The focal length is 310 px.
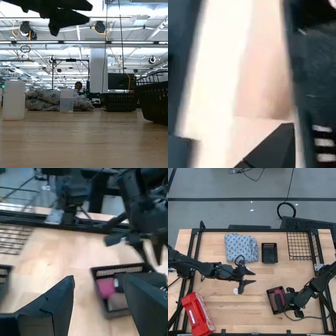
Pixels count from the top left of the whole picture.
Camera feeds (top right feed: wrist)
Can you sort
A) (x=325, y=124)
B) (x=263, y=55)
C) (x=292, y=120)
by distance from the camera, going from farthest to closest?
1. (x=263, y=55)
2. (x=292, y=120)
3. (x=325, y=124)

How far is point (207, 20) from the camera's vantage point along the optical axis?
0.252m

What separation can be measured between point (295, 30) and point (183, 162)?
13.4cm

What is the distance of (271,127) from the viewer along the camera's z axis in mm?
201

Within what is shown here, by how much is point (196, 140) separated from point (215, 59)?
0.062 meters

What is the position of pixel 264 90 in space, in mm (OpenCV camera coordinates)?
(9, 4, 210)

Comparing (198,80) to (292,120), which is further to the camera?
(198,80)

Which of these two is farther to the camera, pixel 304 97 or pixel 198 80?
pixel 198 80

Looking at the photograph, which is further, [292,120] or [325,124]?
[292,120]

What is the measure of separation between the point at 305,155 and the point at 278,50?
0.106m

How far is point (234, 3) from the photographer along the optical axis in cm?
24.1

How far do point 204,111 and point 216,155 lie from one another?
0.035 meters

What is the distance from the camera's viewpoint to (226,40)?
0.780ft

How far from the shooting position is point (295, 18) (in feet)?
0.474

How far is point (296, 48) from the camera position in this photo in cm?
11.8

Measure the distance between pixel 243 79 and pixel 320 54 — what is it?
0.376ft

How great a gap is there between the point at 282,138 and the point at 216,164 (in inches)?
5.47

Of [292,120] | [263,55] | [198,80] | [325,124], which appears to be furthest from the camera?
[198,80]

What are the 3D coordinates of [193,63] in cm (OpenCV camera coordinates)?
(-4.5, -1.6, 24.9)

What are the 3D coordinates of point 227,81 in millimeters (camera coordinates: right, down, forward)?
(-18, -2, 228)

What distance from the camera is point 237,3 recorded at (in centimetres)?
24.0

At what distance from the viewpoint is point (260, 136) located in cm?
20.3

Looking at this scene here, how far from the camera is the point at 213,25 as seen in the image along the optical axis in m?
0.247
